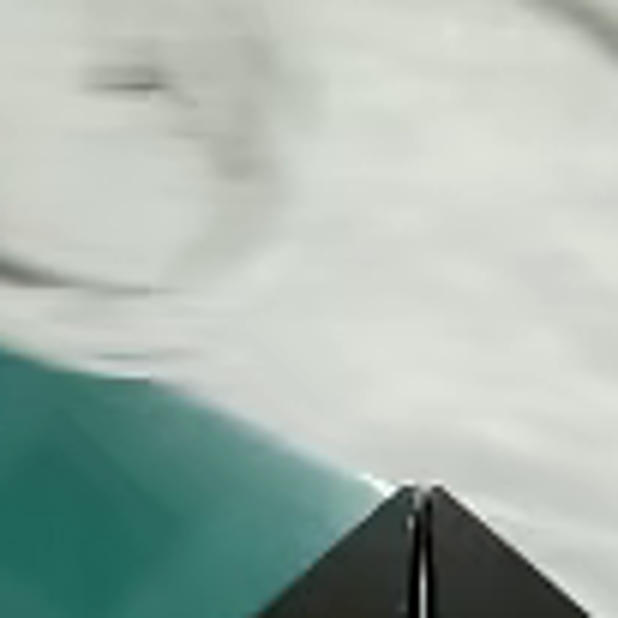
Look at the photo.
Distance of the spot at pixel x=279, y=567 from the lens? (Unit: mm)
I'd estimate 447 millimeters.
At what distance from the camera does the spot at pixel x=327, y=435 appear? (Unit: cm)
Depth: 42.6 centimeters.
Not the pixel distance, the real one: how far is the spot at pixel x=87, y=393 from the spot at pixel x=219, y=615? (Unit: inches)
3.5 inches
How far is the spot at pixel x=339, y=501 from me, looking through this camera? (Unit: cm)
Roughly 43.5 centimeters from the viewpoint.
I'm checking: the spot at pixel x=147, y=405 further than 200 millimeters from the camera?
Yep
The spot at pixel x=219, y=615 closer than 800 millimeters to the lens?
Yep
